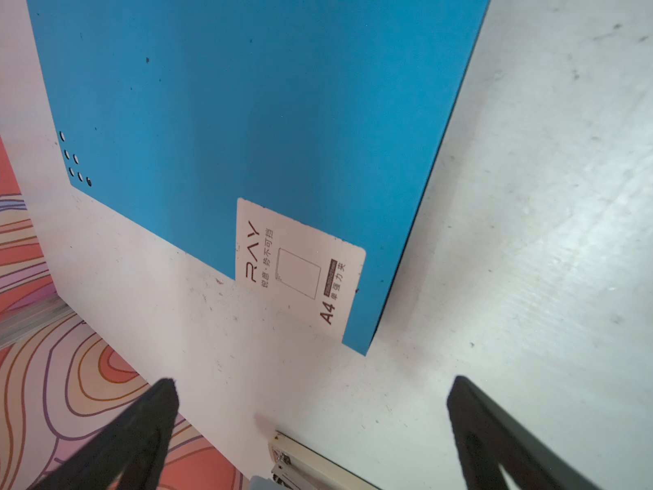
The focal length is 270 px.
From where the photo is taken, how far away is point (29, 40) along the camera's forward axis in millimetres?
225

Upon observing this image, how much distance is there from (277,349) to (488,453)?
17.1 cm

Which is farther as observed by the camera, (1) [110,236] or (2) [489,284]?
(1) [110,236]

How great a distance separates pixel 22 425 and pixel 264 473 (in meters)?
0.388

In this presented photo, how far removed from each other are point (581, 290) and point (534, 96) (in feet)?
0.243

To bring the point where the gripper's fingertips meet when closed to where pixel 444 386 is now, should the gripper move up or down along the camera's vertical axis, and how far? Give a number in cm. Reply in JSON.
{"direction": "down", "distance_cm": 2.8}

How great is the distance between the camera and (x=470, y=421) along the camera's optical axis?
86 millimetres

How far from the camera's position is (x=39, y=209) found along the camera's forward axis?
0.373 meters

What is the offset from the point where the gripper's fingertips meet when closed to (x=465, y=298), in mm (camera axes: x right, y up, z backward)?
(76, 25, -47)

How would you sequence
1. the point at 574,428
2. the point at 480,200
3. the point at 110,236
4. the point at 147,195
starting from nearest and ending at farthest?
the point at 480,200 → the point at 574,428 → the point at 147,195 → the point at 110,236

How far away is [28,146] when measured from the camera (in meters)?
0.310

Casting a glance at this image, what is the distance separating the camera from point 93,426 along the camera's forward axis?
1.342ft

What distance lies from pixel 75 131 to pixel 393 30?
25.8cm

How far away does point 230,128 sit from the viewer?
146 mm

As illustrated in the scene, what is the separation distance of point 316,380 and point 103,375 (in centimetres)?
47.6

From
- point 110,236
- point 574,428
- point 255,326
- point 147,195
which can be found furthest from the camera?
point 110,236

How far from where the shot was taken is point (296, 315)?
17.7cm

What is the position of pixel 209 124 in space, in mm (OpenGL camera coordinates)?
(-67, 64, -150)

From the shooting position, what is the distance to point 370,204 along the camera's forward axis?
12.9 centimetres

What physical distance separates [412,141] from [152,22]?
0.149 meters

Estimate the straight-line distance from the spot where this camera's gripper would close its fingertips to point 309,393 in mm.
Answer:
149

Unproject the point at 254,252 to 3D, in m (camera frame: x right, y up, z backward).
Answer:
(-0.048, -0.005, -0.176)

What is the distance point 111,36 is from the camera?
0.507 feet

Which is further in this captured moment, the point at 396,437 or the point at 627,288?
the point at 396,437

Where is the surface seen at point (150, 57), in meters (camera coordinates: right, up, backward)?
(-0.101, 0.100, -0.147)

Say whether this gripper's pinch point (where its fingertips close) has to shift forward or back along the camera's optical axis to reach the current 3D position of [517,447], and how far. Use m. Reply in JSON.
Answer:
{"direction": "back", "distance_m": 0.025}

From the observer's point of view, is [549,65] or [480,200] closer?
[549,65]
